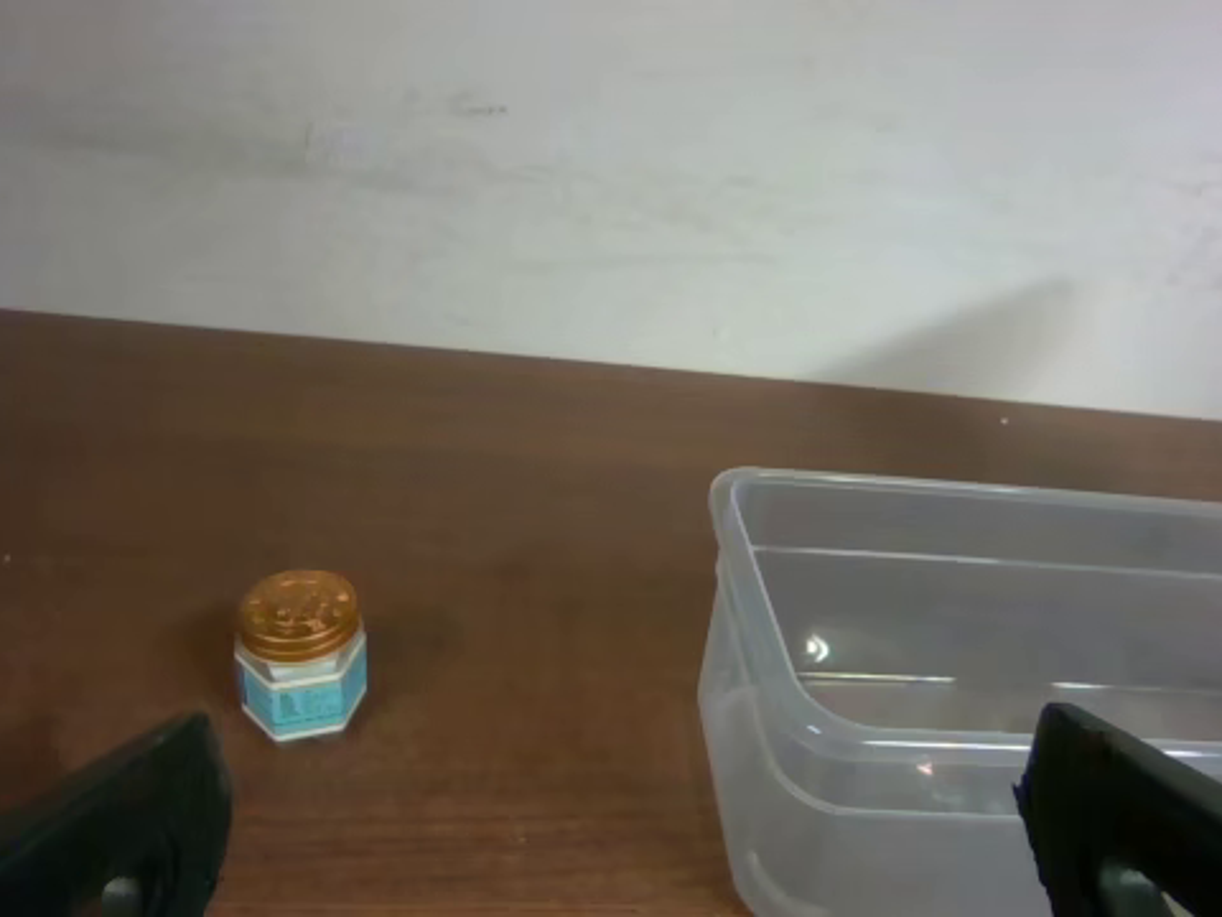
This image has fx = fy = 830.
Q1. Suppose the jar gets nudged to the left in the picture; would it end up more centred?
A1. no

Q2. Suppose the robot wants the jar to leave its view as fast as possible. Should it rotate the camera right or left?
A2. right

